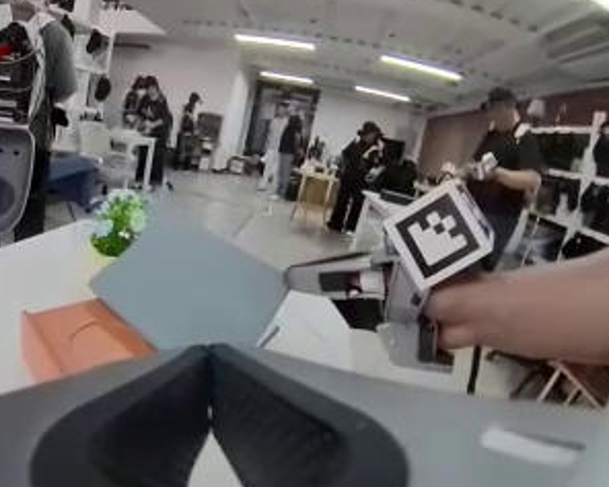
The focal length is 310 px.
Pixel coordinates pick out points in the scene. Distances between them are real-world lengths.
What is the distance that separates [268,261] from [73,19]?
287.8cm

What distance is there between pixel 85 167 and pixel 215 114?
3386mm

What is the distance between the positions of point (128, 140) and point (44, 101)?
2.197 meters

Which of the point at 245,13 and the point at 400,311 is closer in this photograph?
the point at 400,311

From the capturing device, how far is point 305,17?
3873 mm

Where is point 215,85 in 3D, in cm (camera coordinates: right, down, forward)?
(-138.4, -267.7, 463.5)

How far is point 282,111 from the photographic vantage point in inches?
199.71

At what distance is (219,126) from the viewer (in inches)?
189.89

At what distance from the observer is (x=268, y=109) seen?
5.043 m

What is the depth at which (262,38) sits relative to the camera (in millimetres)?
4101

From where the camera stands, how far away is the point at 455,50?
4.154 metres

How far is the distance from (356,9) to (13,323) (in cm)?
454.4

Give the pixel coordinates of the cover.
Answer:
(182, 286)

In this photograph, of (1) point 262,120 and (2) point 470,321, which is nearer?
(2) point 470,321

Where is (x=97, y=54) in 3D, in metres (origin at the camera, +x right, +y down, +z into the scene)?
(-2.084, -2.034, 2.388)

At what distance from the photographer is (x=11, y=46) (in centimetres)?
65.9

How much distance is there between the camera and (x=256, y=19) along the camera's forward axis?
4088 mm

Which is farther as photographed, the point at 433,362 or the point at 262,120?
the point at 262,120
